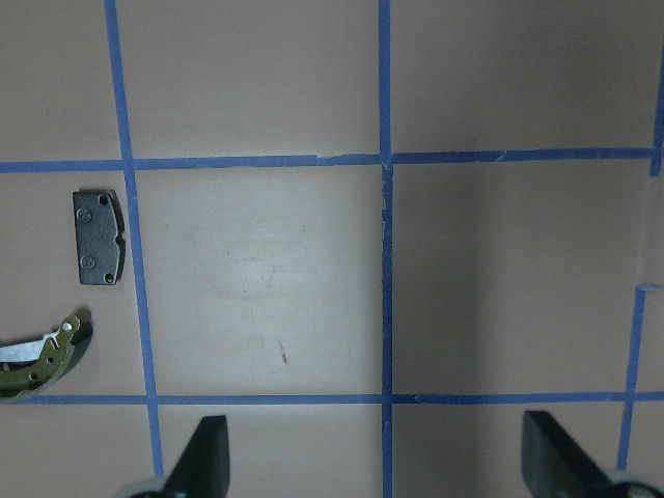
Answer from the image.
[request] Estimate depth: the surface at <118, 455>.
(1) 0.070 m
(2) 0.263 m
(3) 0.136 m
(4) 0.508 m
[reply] 4
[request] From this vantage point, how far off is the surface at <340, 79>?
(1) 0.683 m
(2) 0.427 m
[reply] 2
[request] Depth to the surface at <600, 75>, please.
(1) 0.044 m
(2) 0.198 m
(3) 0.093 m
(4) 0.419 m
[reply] 4
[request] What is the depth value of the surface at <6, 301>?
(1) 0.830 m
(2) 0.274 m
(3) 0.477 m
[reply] 3
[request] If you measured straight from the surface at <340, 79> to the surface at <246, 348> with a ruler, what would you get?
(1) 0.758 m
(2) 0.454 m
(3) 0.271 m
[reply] 3
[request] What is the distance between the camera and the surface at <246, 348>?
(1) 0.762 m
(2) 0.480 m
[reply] 2
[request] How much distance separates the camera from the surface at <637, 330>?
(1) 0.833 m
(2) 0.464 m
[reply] 2
